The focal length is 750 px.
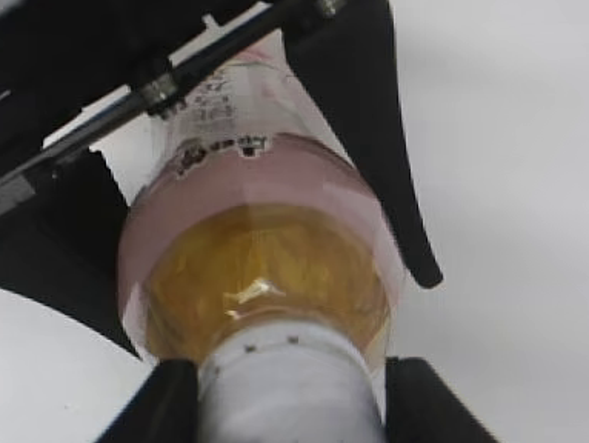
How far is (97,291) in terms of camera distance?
0.178 metres

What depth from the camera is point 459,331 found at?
12.77 inches

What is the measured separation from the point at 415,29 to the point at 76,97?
0.206 meters

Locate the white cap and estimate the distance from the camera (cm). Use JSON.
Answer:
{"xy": [291, 442], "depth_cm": 9.7}

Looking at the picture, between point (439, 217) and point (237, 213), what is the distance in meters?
0.206

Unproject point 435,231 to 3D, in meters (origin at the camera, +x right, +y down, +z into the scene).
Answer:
(0.061, 0.004, 0.325)

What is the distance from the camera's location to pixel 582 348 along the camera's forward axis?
33.2 centimetres

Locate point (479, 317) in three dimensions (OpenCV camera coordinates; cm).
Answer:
(8.0, 4.2, 32.6)

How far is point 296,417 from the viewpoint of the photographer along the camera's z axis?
0.318 feet

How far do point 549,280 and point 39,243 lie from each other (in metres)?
0.233

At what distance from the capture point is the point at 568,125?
1.094 ft

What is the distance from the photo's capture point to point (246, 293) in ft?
0.403

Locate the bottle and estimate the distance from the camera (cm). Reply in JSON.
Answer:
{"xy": [254, 257], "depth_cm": 12.6}

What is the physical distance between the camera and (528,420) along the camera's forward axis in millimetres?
328

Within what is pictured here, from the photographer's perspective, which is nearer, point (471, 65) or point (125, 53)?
point (125, 53)

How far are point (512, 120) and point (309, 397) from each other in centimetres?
25.9

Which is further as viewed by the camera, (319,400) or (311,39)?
(311,39)

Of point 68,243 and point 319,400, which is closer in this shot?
point 319,400

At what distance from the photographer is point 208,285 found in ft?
0.417
